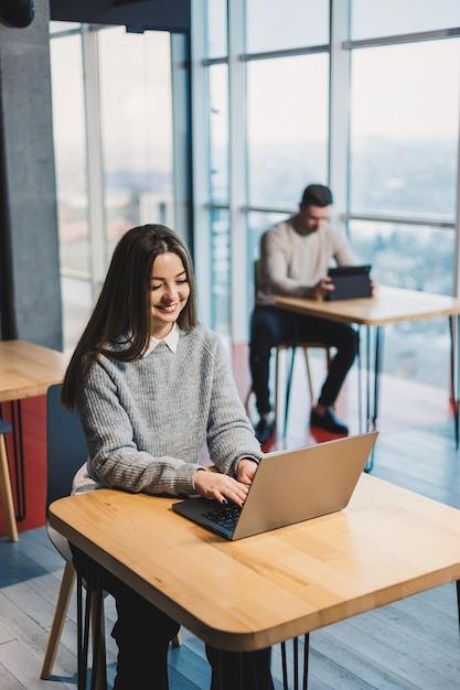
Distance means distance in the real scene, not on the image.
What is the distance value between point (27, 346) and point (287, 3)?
3.65 meters

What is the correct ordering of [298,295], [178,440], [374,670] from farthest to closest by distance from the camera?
[298,295]
[374,670]
[178,440]

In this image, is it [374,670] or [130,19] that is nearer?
[374,670]

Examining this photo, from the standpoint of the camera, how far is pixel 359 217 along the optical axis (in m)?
6.08

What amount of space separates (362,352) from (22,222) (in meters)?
2.46

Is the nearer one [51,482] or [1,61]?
[51,482]

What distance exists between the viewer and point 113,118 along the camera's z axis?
7.01 meters

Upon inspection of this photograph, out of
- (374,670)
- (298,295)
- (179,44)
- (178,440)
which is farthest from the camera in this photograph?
(179,44)

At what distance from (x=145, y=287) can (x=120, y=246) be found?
4.6 inches

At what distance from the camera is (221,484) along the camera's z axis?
6.31ft

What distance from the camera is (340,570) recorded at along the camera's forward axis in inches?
63.8

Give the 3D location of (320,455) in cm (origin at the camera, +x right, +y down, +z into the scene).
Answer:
(17, 21, 171)

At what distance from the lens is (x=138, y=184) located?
7227mm

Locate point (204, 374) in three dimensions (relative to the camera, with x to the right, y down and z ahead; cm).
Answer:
(-6, 7, 223)

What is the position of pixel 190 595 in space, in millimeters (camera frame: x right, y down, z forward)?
(-65, 412, 1511)

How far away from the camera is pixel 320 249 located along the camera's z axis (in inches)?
202

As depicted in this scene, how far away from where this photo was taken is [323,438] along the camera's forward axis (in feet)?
15.8

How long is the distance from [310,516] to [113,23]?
4858mm

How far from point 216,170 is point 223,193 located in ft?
0.64

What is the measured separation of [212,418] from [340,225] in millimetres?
4198

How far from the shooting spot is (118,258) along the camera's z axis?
212cm

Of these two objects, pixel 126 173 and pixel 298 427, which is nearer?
pixel 298 427

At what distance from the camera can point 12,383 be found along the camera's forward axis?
10.5ft
